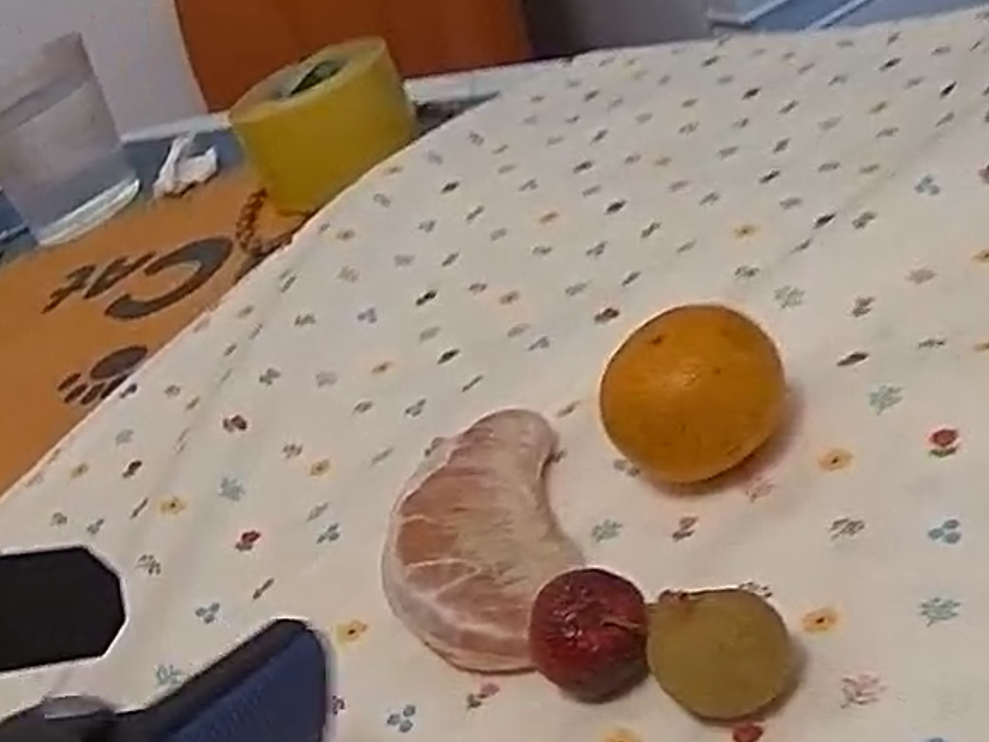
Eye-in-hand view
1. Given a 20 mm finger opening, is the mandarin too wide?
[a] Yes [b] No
a
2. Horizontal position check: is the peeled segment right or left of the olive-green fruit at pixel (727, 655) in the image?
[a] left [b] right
a
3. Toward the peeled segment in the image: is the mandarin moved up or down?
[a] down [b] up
a
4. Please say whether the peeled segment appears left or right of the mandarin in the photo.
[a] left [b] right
a
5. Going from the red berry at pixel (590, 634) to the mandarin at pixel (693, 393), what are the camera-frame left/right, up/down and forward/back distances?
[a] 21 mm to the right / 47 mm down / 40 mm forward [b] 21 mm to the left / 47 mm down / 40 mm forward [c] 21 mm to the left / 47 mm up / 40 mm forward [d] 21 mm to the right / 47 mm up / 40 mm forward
d
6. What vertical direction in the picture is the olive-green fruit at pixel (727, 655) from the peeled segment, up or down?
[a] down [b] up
a
